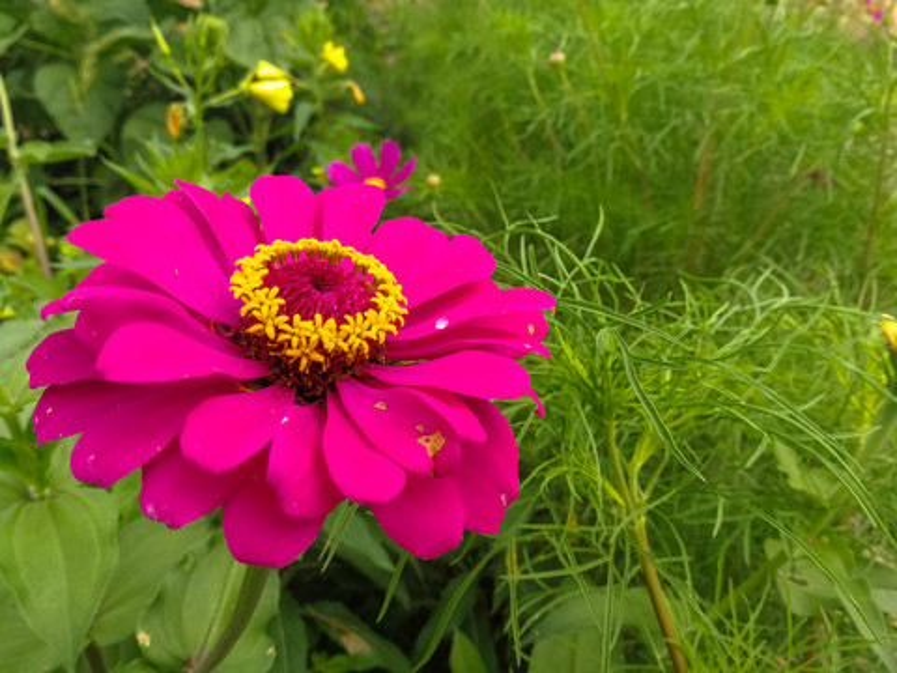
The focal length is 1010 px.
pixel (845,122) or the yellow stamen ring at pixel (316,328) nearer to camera yellow stamen ring at pixel (316,328)
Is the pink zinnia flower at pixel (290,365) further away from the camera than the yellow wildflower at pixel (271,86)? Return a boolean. false
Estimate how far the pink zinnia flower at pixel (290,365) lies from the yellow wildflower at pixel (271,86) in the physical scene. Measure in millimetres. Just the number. 203
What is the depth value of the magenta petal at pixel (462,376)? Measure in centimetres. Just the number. 16.6
